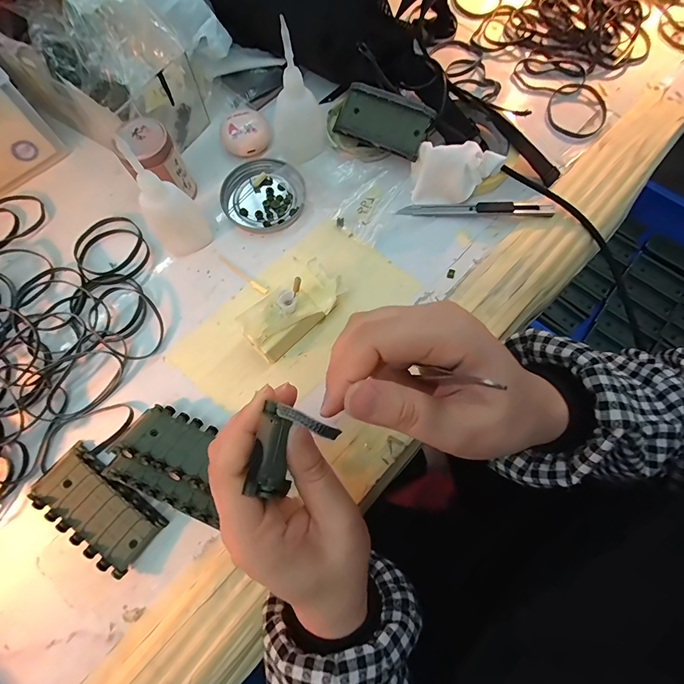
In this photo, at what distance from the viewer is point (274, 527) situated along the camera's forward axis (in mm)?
171

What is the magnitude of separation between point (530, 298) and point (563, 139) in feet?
0.618

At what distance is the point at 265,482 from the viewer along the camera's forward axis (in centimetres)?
16.8

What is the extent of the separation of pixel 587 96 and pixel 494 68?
0.335 ft

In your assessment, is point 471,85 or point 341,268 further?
point 471,85

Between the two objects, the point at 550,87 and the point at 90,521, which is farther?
the point at 550,87

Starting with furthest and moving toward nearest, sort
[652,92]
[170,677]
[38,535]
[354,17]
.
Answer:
[652,92]
[354,17]
[38,535]
[170,677]

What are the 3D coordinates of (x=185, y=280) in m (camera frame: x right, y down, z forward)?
(-0.141, -0.055, 0.324)

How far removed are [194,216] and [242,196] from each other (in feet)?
0.208

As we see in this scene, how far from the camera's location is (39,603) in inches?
9.92

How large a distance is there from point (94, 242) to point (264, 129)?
7.60 inches

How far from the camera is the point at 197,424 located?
0.272 m

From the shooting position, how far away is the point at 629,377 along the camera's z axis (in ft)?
0.863

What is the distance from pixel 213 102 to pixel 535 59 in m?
0.353

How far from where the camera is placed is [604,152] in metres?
0.352

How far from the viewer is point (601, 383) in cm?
19.3

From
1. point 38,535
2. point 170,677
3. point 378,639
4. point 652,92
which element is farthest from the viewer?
point 652,92

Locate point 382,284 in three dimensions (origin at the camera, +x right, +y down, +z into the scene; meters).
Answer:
(0.036, -0.052, 0.322)

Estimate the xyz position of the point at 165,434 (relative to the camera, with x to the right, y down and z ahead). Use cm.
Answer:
(-13.0, 6.8, 26.4)

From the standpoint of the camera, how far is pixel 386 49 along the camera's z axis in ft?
1.113

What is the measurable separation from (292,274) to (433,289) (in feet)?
0.412

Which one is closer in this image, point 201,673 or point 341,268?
point 201,673

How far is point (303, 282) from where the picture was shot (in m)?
0.286
